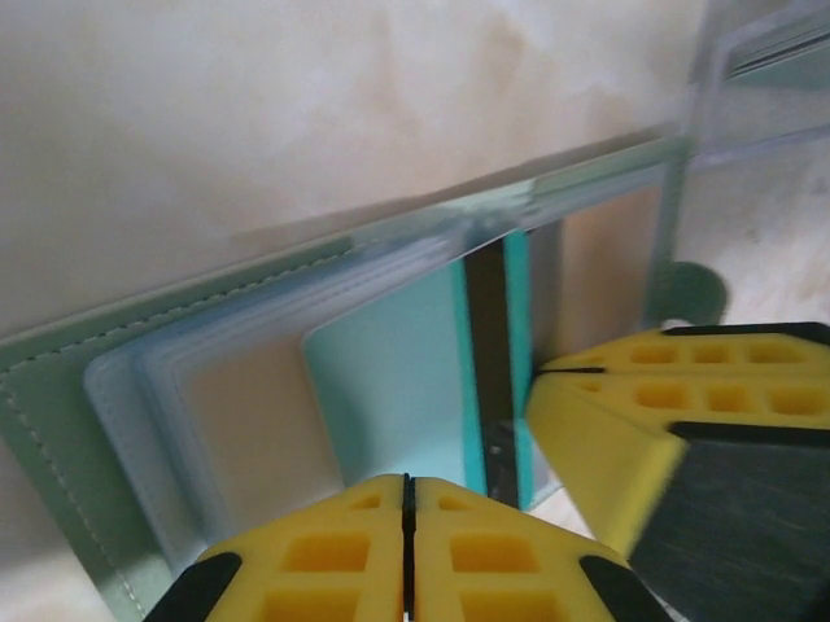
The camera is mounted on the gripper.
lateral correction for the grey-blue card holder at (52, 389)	Left.
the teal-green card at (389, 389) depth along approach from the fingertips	2 cm.
